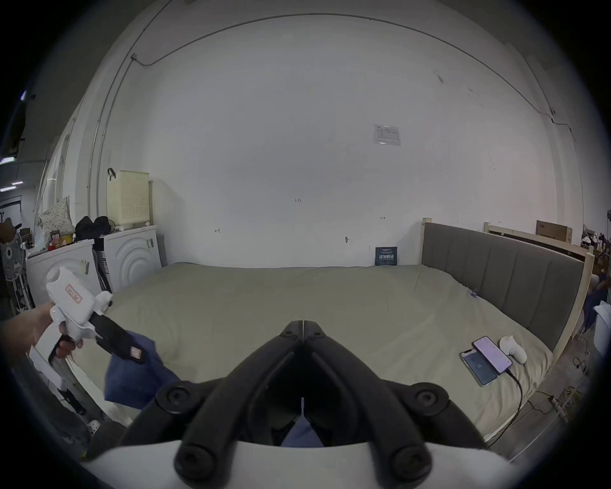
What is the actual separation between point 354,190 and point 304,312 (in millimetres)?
907

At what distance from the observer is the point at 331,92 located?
3.489 ft

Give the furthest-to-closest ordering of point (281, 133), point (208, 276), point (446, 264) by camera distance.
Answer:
1. point (281, 133)
2. point (208, 276)
3. point (446, 264)

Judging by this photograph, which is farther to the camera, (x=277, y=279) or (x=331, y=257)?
(x=331, y=257)

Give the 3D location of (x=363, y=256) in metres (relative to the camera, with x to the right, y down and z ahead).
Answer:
(0.429, 0.087, 1.282)

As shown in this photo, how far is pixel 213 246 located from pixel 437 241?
162.7 centimetres

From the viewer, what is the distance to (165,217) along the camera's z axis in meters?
1.31

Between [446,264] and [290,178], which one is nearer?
[446,264]

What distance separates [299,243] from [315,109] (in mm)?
1018

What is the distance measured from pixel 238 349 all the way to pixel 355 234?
3.445 ft

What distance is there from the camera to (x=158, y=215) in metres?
1.31

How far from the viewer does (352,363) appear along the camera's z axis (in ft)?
0.21

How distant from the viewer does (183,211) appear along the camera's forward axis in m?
1.29

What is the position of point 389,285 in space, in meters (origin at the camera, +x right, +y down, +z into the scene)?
(0.439, 0.213, 0.863)

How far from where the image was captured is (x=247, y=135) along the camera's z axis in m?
1.16

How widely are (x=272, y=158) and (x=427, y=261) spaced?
1.32m

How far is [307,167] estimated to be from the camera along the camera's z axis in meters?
1.19

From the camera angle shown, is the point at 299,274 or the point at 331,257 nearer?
the point at 299,274

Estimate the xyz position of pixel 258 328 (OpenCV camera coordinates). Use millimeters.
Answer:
(-159, 284, 564)

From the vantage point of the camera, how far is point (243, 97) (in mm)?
1098

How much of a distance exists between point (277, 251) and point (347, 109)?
120.7 centimetres

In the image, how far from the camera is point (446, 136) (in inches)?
40.94

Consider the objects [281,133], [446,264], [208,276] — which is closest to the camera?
[446,264]
